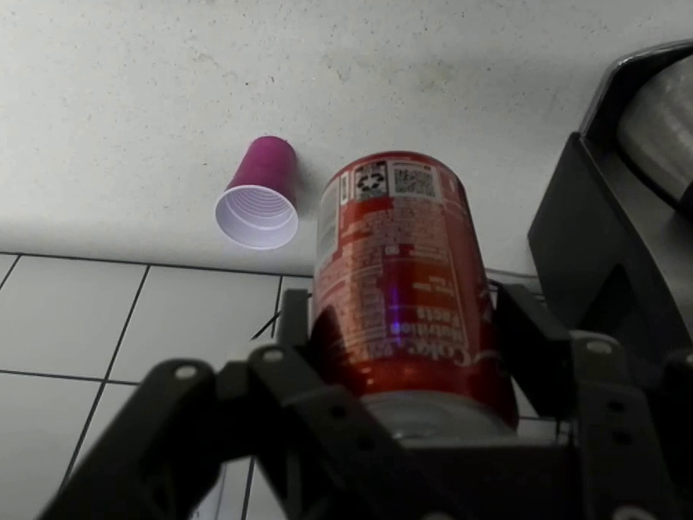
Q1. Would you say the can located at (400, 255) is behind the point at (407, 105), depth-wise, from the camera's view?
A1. No

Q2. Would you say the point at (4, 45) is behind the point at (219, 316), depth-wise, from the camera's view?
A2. No

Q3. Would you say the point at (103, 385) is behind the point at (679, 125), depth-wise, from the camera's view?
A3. Yes

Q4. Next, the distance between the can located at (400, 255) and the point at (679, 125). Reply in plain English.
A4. Somewhere around 19.2in.

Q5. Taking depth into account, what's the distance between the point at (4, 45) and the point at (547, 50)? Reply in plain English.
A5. ~22.4in

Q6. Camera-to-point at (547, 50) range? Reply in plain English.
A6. 22.2in from the camera.

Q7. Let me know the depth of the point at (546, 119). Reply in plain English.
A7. That's 24.4in.

